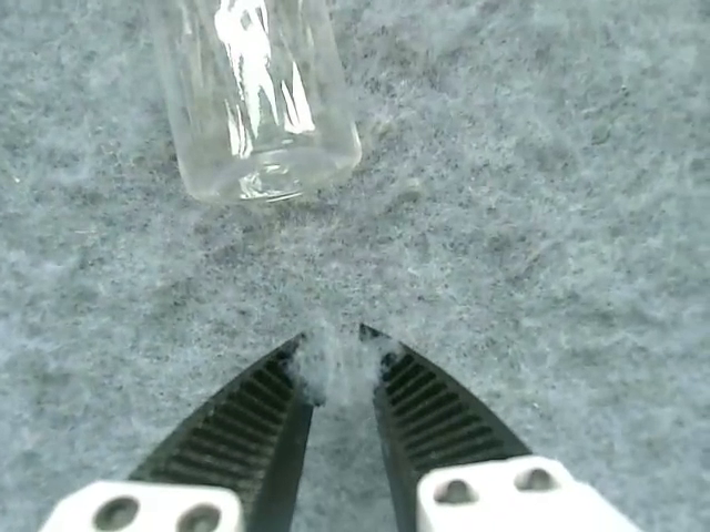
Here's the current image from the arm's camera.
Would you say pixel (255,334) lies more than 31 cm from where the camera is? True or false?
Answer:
False.
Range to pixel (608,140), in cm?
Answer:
13.3 cm or so.
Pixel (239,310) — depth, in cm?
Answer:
13.6 cm, roughly.
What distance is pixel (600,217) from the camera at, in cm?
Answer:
That's 13.2 cm.
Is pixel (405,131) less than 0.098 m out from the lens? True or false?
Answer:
False.
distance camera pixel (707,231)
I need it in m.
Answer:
Roughly 0.130 m from the viewpoint.
